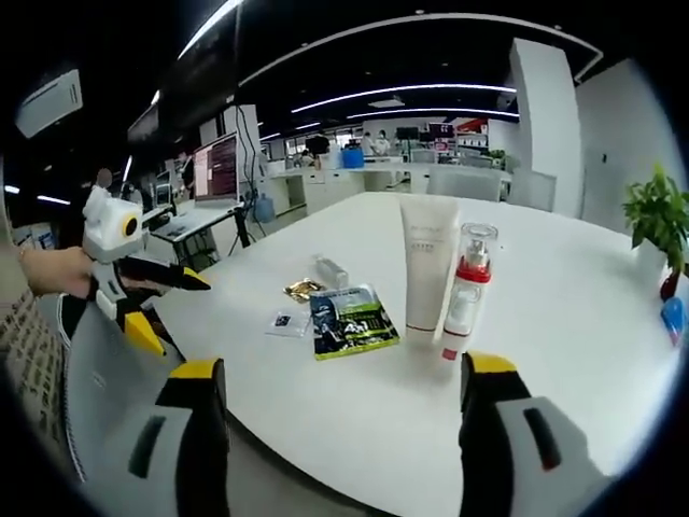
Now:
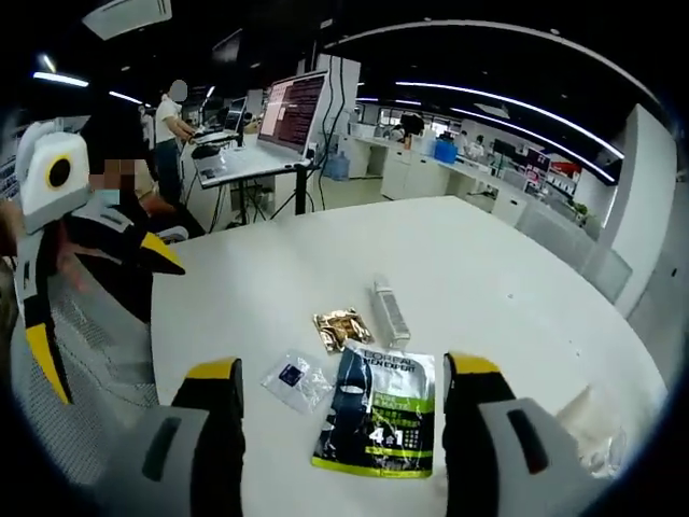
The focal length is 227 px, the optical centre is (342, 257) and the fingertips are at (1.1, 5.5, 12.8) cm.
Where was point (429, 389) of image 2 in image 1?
[373, 297]
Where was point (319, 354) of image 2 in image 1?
[295, 306]
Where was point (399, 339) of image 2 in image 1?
[340, 277]
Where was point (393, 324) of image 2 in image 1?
[334, 271]
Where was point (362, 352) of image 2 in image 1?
[322, 294]
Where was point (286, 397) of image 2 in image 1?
[284, 332]
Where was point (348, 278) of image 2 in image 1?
[296, 266]
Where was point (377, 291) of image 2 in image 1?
[318, 261]
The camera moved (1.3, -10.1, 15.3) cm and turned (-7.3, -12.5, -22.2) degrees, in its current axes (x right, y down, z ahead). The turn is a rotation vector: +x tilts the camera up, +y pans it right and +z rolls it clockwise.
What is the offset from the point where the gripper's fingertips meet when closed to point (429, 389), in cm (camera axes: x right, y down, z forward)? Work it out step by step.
Same point in image 1: (373, 297)
Lens distortion: too large to triangulate
Depth by eye ≈ 21.8 cm
Right of the camera ≈ 10.1 cm
Down from the camera ≈ 15.3 cm
From the fingertips = (right, down, depth) - fingertips = (10.1, 15.3, 21.8) - (1.1, 5.5, 12.8) = (9.0, 9.8, 9.0) cm
Between the fingers? no
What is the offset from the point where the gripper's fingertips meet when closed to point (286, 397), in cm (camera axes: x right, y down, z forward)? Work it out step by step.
Same point in image 1: (284, 332)
Lens distortion: too large to triangulate
Depth by eye ≈ 19.8 cm
Right of the camera ≈ -5.8 cm
Down from the camera ≈ 14.6 cm
From the fingertips = (right, down, depth) - fingertips = (-5.8, 14.6, 19.8) - (1.1, 5.5, 12.8) = (-6.9, 9.1, 7.0) cm
Between the fingers? no
